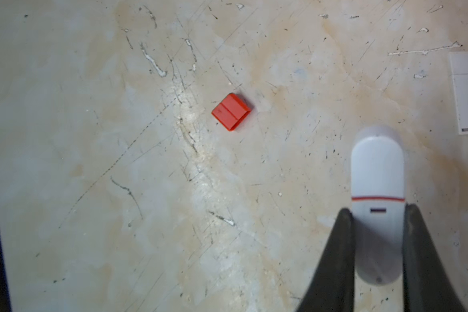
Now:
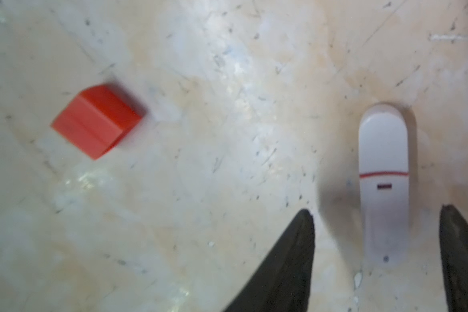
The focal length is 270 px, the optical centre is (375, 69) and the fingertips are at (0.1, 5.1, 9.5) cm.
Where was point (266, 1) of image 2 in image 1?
[314, 47]
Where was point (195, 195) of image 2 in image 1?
[273, 157]
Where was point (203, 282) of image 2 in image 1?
[272, 228]
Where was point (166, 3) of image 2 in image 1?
[270, 53]
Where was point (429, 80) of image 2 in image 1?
[392, 74]
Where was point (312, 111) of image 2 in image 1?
[337, 96]
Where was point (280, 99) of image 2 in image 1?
[321, 92]
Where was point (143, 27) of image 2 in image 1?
[258, 65]
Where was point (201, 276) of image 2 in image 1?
[272, 223]
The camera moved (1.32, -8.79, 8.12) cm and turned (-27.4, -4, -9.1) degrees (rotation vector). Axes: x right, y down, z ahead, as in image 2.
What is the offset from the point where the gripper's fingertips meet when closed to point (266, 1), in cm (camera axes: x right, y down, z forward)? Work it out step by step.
Same point in image 1: (314, 47)
Lens distortion: small
Without the rotation = (314, 47) rotated by (27.4, 4, 9.1) degrees = (341, -108)
Parallax in y = -108 - 1 = -109 px
Pixels from centre = -108 - 69 = -177 px
Depth = (focal length * move down - pixels from centre * move ahead) / parallax = (270 * (-8.79) - (-177) * 8.12) / (-109) = (-2373.3 - (-1437.24)) / (-109) = -936.06 / (-109) = 8.6 cm
Right of the camera ~ -3.5 cm
Down from the camera ~ -2.0 cm
Offset = (right, down, depth) - fingertips = (-3.5, -2.0, 8.6) - (0.1, 5.1, 9.5) = (-3.6, -7.1, -0.9) cm
If I closed now, would that point be between the fingertips? no
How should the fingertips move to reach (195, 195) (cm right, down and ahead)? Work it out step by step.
Same point in image 1: (273, 157)
Lens distortion: small
Without the rotation = (273, 157) rotated by (27.4, 4, 9.1) degrees = (294, 10)
Parallax in y = 10 - 195 = -185 px
Pixels from centre = 10 - 69 = -59 px
Depth = (focal length * move down - pixels from centre * move ahead) / parallax = (270 * (-8.79) - (-59) * 8.12) / (-185) = (-2373.3 - (-479.08)) / (-185) = -1894.22 / (-185) = 10.2 cm
Right of the camera ~ -6.8 cm
Down from the camera ~ 4.4 cm
Offset = (right, down, depth) - fingertips = (-6.8, 4.4, 10.2) - (0.1, 5.1, 9.5) = (-6.9, -0.7, 0.7) cm
If I closed now, would that point be between the fingertips? no
